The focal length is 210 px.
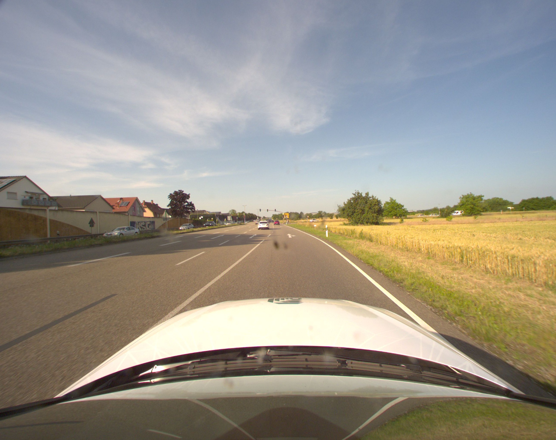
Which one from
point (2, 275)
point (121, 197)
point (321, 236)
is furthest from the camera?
point (121, 197)

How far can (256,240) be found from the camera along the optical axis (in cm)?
1639

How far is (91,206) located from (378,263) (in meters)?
66.6

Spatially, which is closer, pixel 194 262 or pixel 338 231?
pixel 194 262

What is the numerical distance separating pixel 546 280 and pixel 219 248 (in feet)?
37.8

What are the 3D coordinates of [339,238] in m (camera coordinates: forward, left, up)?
(15.88, -4.36, -1.49)

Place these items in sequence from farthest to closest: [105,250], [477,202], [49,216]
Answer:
[477,202], [49,216], [105,250]

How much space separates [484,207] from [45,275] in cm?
10348

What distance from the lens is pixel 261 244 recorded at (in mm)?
13367

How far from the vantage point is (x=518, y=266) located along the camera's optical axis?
5.62 meters

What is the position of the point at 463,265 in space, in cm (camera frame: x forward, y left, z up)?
(684, -596, -150)

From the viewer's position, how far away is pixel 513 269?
552 centimetres

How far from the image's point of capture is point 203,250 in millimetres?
10886

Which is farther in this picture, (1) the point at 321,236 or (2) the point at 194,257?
(1) the point at 321,236

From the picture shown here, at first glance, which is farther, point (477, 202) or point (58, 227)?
point (477, 202)

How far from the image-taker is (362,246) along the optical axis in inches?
441

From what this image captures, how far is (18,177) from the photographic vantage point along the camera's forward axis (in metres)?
37.4

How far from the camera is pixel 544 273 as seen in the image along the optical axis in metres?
4.95

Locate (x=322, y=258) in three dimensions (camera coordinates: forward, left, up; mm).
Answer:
(8131, -1568, -1543)

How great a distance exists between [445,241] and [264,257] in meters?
7.44

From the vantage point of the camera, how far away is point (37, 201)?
124 ft

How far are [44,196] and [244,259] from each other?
54960mm

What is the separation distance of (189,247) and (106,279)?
650 cm
